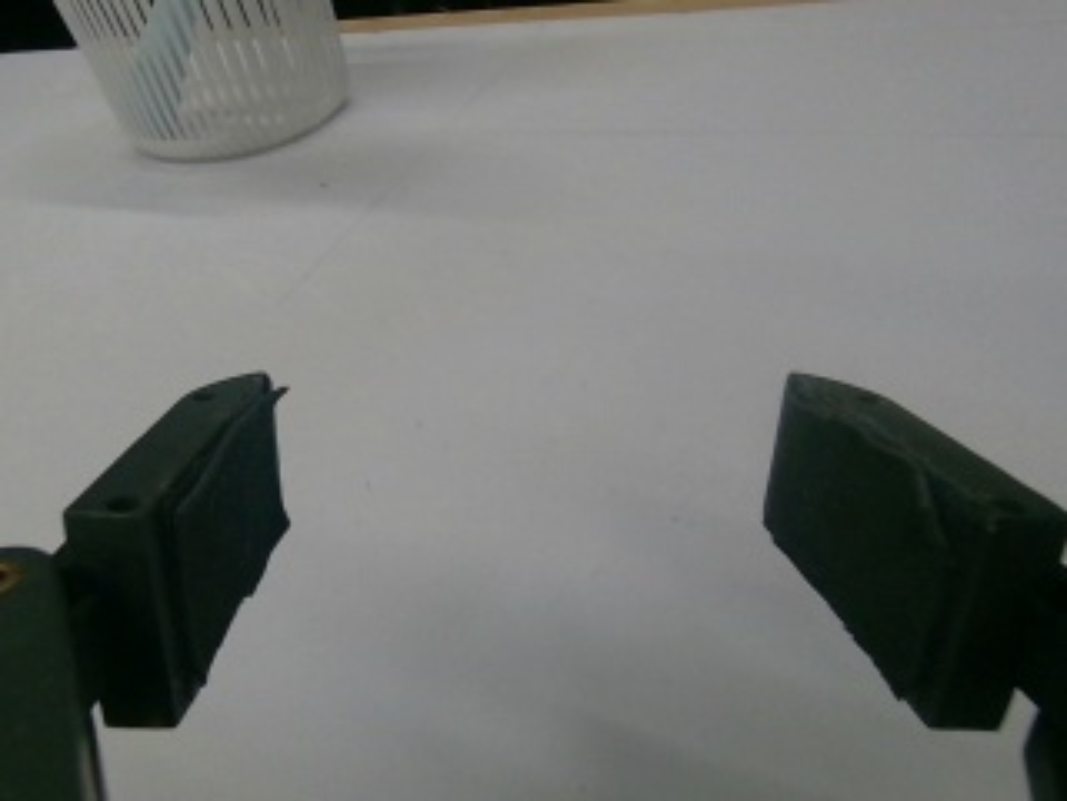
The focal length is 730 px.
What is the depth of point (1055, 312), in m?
0.184
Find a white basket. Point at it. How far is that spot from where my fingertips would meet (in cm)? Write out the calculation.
Where the fingertips would meet: pixel (523, 442), depth ~ 11.2 cm
White basket: pixel (218, 71), depth ~ 32.5 cm
Forward = object depth - fingertip depth = 32.5 - 11.2 = 21.3 cm
Right of the fingertips ~ -12.0 cm
Down from the fingertips ~ -15.5 cm
Straight-line distance = sqrt(forward**2 + right**2 + down**2) = sqrt(21.3**2 + (-12.0)**2 + (-15.5)**2) = 28.9 cm
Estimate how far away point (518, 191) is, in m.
0.279
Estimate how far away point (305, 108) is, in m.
0.354
